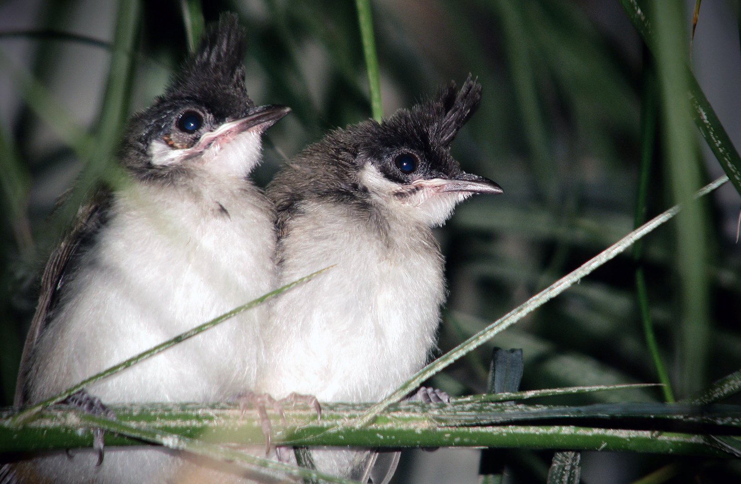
Question: I want to know how far the fledgling bird at <164, 262> is from the camera. I need it in millimetres.
Answer: Roughly 171 mm.

Question: Give me the width of the fledgling bird at <164, 262>, please. I need it in millimetres.
Answer: Probably around 50 mm.

